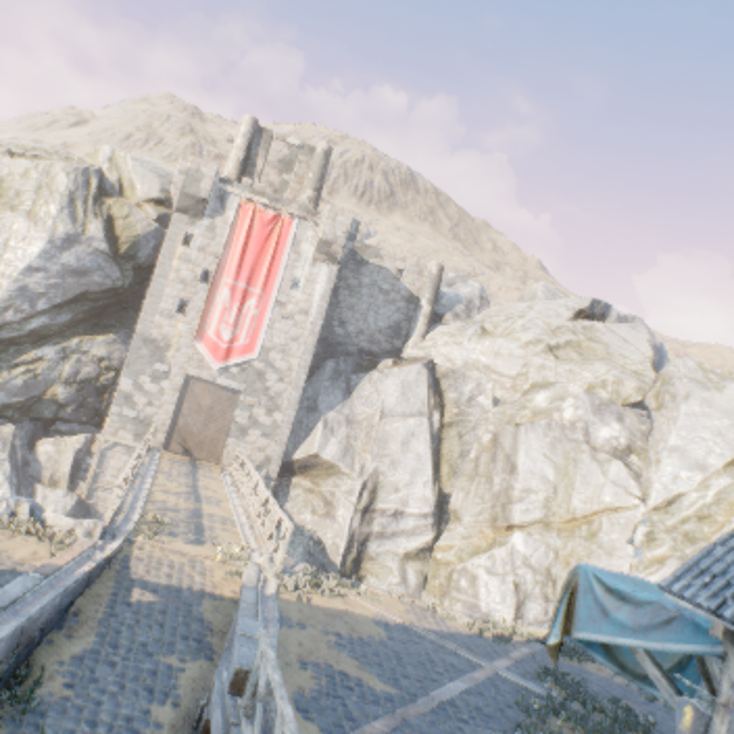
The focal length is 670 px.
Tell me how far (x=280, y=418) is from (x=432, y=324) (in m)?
11.5

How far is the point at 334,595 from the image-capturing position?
54.0ft

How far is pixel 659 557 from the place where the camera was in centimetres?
2681

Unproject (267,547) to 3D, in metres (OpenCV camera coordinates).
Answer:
(-2.74, 4.87, 18.17)

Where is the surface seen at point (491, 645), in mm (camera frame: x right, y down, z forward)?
(2943, 6693, 16556)

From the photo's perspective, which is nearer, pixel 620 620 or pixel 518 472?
pixel 620 620

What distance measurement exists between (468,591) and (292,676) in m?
20.1

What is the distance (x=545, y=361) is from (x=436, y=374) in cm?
592

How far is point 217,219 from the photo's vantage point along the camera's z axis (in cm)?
3402

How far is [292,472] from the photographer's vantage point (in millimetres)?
35588

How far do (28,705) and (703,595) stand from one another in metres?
8.98

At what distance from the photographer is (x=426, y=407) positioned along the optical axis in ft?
119

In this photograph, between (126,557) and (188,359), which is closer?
(126,557)

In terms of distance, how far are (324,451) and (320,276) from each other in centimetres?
928

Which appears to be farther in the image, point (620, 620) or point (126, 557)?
point (126, 557)

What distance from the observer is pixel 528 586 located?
1118 inches

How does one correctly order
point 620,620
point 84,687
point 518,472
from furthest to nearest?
point 518,472 > point 84,687 > point 620,620

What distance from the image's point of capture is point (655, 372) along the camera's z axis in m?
37.4

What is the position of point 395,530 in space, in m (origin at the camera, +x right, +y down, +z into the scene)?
(1.28, 7.99, 33.23)

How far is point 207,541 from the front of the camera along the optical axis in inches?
695

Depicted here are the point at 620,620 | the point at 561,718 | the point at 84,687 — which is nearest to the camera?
the point at 620,620

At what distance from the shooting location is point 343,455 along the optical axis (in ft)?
115

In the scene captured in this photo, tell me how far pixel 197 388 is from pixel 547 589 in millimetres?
18881
